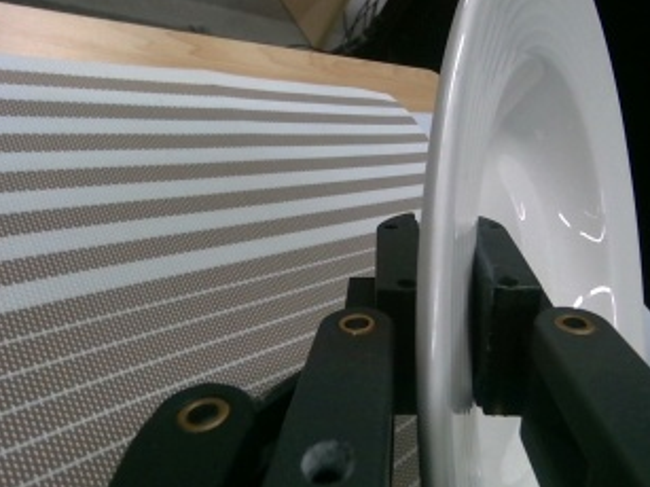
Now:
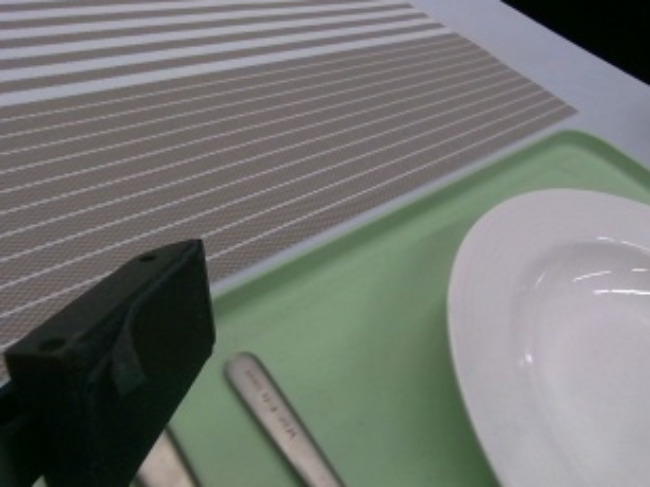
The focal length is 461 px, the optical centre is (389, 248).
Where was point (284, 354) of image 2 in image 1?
out of view
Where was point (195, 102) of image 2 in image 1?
[149, 341]
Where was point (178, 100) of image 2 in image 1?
[125, 335]
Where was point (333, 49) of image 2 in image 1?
[346, 231]
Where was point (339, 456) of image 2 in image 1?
out of view
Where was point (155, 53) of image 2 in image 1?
[114, 226]
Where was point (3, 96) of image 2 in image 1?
out of view
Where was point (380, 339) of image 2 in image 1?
out of view
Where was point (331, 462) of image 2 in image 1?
out of view
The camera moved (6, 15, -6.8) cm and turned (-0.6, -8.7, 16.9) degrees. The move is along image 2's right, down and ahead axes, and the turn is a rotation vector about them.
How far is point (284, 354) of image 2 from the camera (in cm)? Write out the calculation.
Match in image 1: out of view, so can't triangulate
Depth by eye ≈ 17.8 cm
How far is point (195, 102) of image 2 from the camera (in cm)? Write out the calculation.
Match in image 1: (149, 341)
Lens distortion: small
With the camera's turn undone = (149, 341) rotated by (0.6, 8.7, -16.9) degrees = (265, 383)
Disparity in y = 383 - 102 = 281 px
Pixels from centre = 383 - 248 = 135 px
Depth = (focal length · move down - pixels from centre · move ahead) / disparity = (461 · 15 - 135 · (-6.8)) / 281 = (6915 - (-918)) / 281 = 7833 / 281 = 27.9 cm
